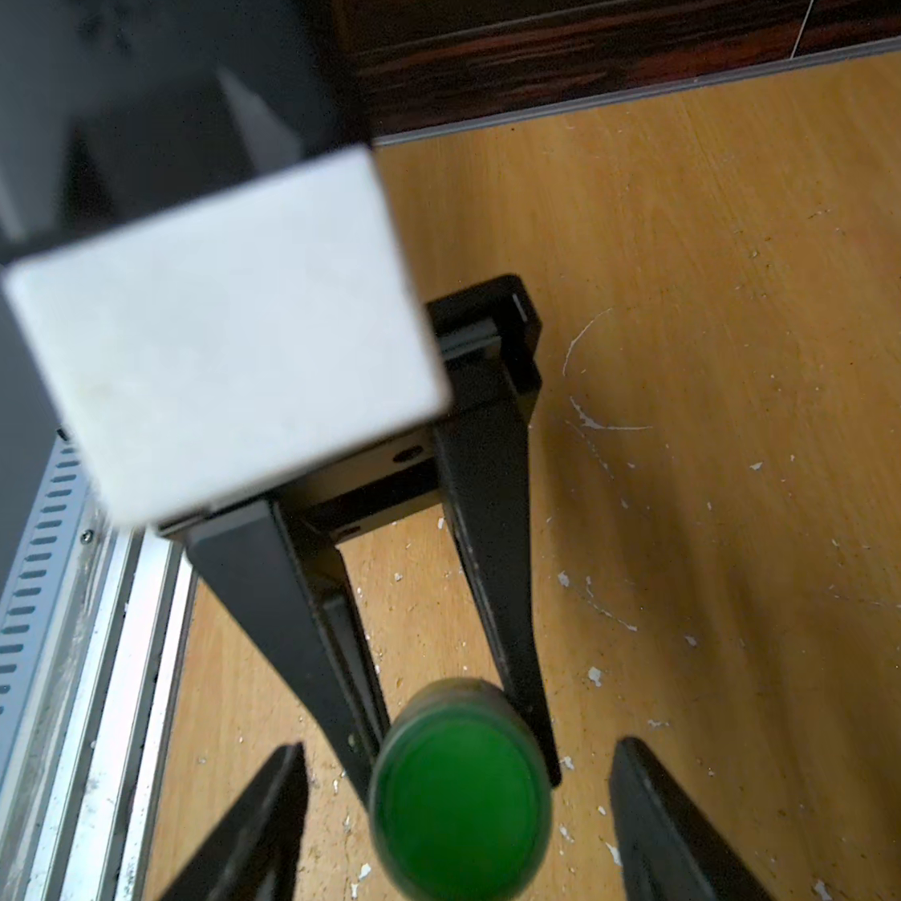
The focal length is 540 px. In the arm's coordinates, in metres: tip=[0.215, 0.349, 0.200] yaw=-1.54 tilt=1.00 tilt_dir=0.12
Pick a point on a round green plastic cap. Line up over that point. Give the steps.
Round green plastic cap: at (459, 806)
Going straight down, the gripper lands at: (447, 771)
Gap right in the picture ≈ 0.003 m
Gap up in the picture ≈ -0.005 m
Picture right, in the arm's axes = (cos(yaw), sin(yaw)) = (cos(-1.54), sin(-1.54)) = (0.031, -1.000)
Picture up, in the arm's axes = (-sin(yaw), cos(yaw)) = (1.000, 0.031)
Move = gap right * picture right + gap up * picture up = 0.003 * (0.031, -1.000) + (-0.005) * (1.000, 0.031) = (-0.005, -0.003) m
Target = tip + move = (0.215, 0.349) + (-0.005, -0.003) = (0.210, 0.346) m
Length of the move = sqrt((-0.005)^2 + (-0.003)^2) = 0.006 m
Lined up before moving (within 0.02 m)? 0.006 < 0.02, so yes
